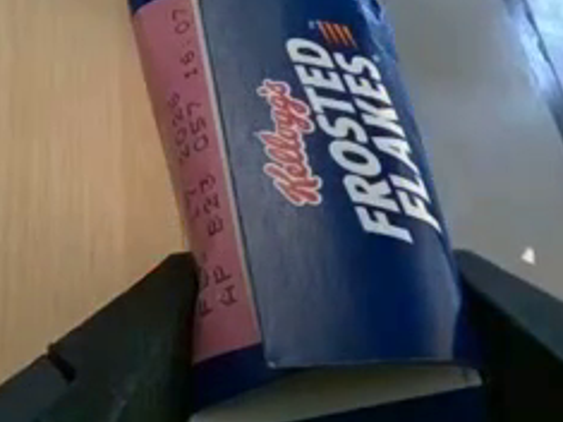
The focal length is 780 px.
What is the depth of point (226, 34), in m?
0.11
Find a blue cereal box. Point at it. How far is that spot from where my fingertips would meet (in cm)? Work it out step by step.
Where the fingertips would meet: pixel (331, 283), depth ≈ 10.9 cm
Blue cereal box: pixel (341, 416), depth ≈ 8.7 cm
Forward = object depth - fingertip depth = 8.7 - 10.9 = -2.2 cm
Right of the fingertips ≈ -0.1 cm
Down from the fingertips ≈ 1.1 cm
Straight-line distance = √(forward² + right² + down²) = √((-2.2)² + (-0.1)² + 1.1²) = 2.5 cm
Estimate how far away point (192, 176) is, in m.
0.10
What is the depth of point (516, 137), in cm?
190.6
